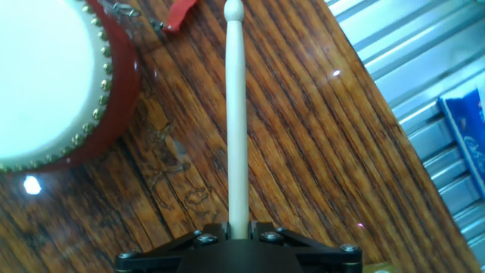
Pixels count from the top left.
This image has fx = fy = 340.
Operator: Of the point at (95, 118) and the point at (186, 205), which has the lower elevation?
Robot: the point at (186, 205)
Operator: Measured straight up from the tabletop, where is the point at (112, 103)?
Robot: 0.095 meters
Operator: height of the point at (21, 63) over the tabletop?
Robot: 0.116 meters
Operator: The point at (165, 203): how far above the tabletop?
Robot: 0.000 meters
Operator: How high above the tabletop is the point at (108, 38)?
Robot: 0.102 meters
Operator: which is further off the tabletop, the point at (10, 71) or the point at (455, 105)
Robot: the point at (10, 71)
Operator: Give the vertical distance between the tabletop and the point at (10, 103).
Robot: 0.116 meters
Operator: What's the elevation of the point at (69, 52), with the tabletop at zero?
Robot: 0.115 meters
